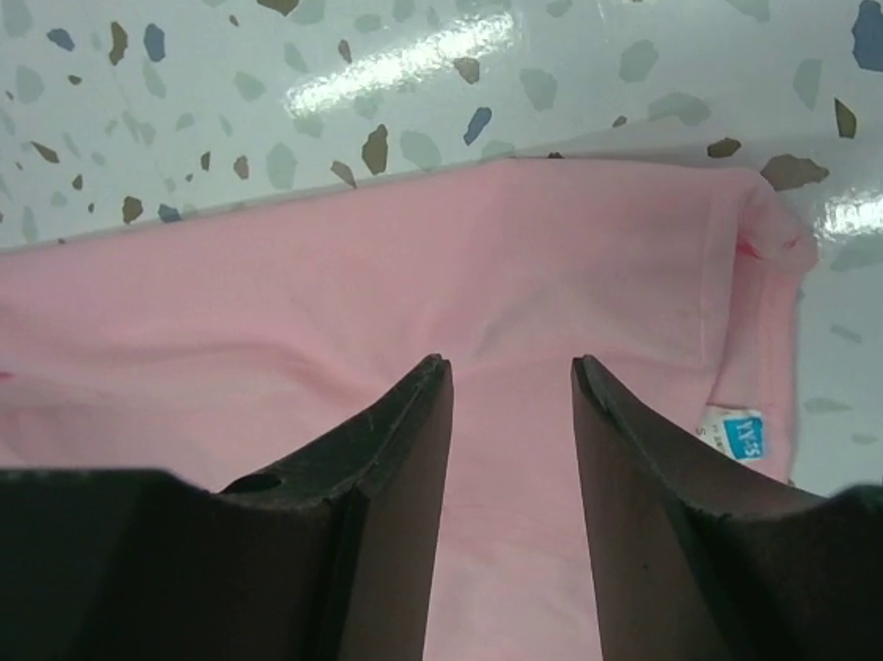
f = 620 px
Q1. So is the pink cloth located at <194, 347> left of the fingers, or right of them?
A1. I'd say left.

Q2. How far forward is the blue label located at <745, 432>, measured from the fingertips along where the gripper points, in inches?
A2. Around 1.2 inches to go.

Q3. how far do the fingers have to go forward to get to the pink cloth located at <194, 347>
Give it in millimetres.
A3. About 106 millimetres, forward only.

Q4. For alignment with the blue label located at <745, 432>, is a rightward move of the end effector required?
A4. Yes.

